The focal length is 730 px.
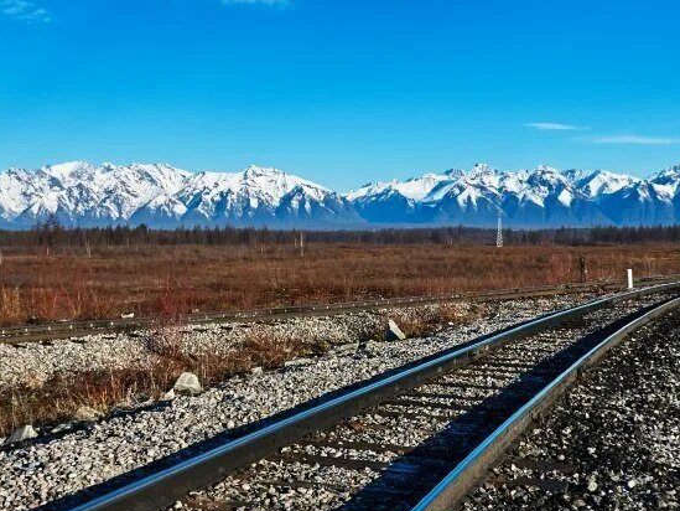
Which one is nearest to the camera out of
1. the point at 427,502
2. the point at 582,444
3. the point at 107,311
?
the point at 427,502

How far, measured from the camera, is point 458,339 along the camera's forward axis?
1331 cm

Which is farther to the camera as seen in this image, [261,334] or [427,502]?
[261,334]

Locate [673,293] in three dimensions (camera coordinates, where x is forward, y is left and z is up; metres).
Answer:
(23.82, -10.83, -1.24)

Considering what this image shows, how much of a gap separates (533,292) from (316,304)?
774 centimetres

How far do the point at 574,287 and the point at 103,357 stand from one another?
757 inches

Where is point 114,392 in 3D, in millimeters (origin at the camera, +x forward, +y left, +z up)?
(9372, 2887, -1759)

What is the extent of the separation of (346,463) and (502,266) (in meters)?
40.6

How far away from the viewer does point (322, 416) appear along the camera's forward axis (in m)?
6.73

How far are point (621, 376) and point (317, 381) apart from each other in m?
3.99

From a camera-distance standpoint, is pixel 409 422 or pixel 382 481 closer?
pixel 382 481

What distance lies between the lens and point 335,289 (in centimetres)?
2882

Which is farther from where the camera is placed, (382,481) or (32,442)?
(32,442)

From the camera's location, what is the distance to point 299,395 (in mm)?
8437

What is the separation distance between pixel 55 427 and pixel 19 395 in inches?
127

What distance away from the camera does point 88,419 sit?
765 cm

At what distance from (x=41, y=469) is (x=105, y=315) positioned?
14.8 metres

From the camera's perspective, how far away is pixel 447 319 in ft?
57.8

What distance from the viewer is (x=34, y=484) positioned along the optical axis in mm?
5252

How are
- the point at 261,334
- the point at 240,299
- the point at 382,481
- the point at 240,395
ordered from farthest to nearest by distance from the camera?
the point at 240,299
the point at 261,334
the point at 240,395
the point at 382,481

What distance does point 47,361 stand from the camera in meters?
12.6

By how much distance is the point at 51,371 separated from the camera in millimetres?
11956

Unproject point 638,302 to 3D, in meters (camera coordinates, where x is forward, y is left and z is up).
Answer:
(20.75, -8.46, -1.33)
